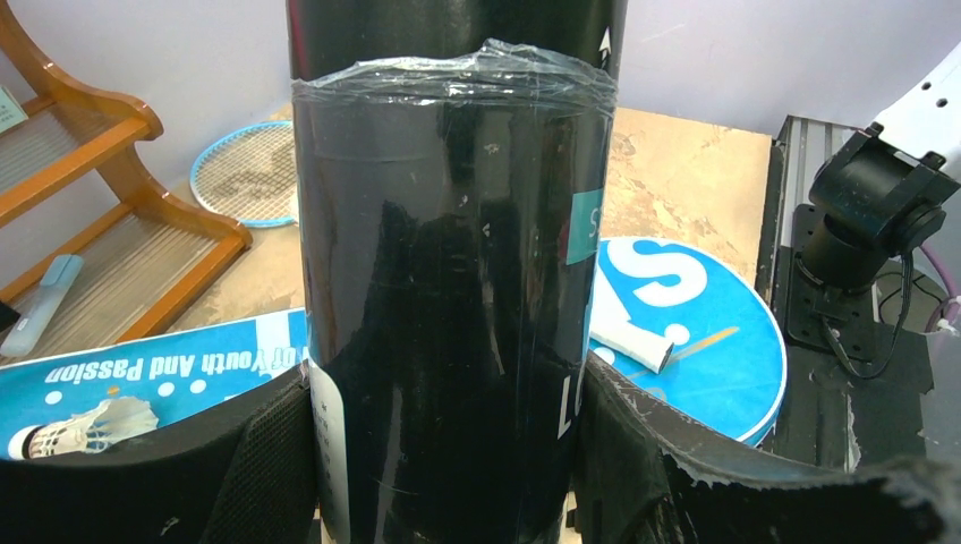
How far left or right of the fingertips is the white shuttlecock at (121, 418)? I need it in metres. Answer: 0.257 metres to the left.
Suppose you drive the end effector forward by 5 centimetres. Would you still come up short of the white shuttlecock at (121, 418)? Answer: Yes.
